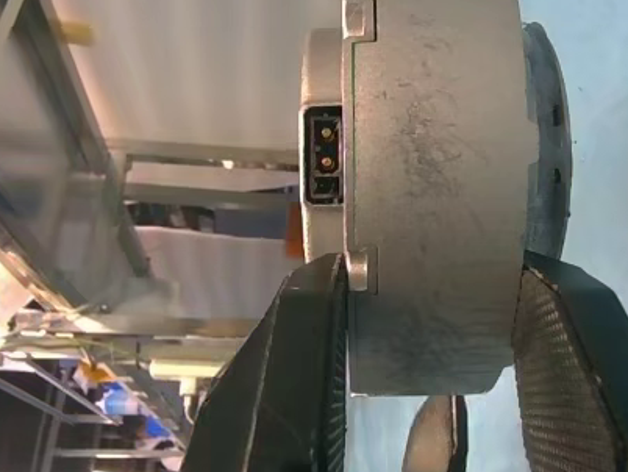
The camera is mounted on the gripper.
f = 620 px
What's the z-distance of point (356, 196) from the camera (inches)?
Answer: 3.4
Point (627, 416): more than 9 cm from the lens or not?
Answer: no
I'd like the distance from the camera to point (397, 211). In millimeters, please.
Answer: 87
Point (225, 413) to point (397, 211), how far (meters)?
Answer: 0.036
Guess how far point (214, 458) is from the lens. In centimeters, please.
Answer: 6.4
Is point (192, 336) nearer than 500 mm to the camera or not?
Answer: no
